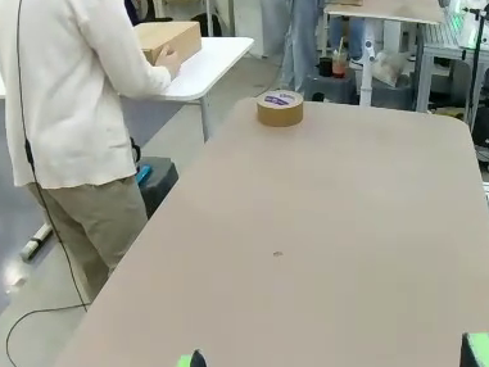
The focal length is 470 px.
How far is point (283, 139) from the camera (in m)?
1.020
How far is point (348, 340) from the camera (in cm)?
59.4
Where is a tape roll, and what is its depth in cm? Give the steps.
Position in the image: (277, 107)
Endpoints: (258, 108), (302, 108)
Size in the image = 302 - 258 = 44 px
Real size ~ 10.1 cm
Depth = focal length * real size / size in the image = 470 * 10.1 / 44 = 107.9 cm
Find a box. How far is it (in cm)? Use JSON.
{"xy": [181, 36], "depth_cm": 142.8}
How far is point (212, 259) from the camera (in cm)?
71.5
